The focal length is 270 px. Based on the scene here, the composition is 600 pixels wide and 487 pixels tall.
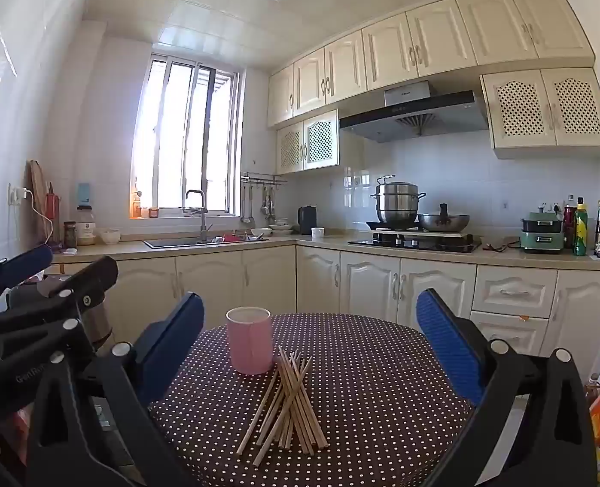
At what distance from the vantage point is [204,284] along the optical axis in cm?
146.0

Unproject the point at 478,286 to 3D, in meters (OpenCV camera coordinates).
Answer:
(0.808, 0.216, 1.004)

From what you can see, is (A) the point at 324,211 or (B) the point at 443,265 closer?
(B) the point at 443,265

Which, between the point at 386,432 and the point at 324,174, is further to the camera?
the point at 324,174

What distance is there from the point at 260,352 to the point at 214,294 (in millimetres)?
1162

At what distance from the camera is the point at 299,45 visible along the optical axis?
1.781m

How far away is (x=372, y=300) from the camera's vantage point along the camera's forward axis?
1.468 metres

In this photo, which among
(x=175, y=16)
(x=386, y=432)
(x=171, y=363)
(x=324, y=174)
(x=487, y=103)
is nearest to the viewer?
(x=171, y=363)

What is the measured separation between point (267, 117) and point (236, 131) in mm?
369

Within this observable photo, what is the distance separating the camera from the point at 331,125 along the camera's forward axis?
1.908 metres

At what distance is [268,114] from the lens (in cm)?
236.4

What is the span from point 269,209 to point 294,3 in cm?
179.1

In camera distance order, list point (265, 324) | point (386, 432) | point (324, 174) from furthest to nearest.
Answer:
point (324, 174) > point (265, 324) > point (386, 432)

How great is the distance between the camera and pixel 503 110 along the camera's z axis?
0.969m

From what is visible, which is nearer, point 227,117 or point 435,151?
point 435,151

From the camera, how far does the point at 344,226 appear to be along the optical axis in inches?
92.35

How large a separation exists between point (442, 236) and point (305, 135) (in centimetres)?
147.2

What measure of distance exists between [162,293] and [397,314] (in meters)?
1.279

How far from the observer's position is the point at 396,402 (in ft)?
1.130

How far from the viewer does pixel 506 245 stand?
1.138 meters

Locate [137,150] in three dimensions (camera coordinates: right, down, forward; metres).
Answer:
(-1.272, -0.683, 1.688)

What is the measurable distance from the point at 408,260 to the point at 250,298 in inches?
39.43

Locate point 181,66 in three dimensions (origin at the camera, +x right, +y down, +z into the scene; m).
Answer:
(-1.101, -1.555, 1.816)
